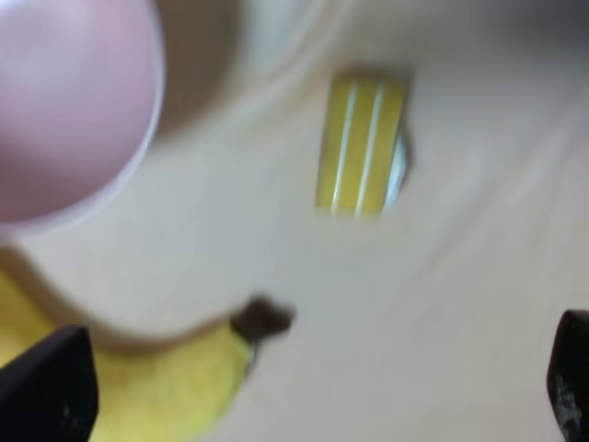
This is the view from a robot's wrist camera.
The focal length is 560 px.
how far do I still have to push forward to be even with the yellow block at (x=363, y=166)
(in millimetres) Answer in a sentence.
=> To be level with the yellow block at (x=363, y=166), the gripper must still advance 145 millimetres.
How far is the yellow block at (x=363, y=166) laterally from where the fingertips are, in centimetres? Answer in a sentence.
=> The horizontal offset in the image from the tool tip to the yellow block at (x=363, y=166) is 2.7 centimetres right.
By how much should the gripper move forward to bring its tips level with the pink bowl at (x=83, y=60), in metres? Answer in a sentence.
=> The along-axis distance from the fingertips to the pink bowl at (x=83, y=60) works out to 0.172 metres.
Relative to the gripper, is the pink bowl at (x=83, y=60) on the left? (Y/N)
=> Y.
